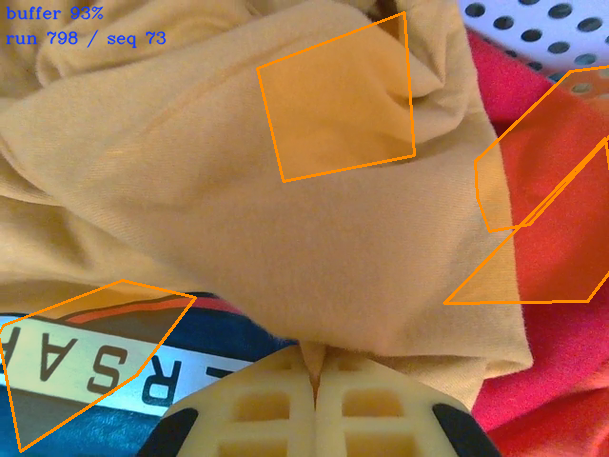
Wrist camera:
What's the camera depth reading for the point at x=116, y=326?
11.7 cm
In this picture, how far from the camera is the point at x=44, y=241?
11.3 cm
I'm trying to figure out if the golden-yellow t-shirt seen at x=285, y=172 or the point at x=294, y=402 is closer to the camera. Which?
the point at x=294, y=402
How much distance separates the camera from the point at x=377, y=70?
10.6 cm
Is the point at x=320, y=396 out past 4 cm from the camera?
yes
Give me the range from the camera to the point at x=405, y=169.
10.5 cm
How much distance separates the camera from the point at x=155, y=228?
10.0 cm
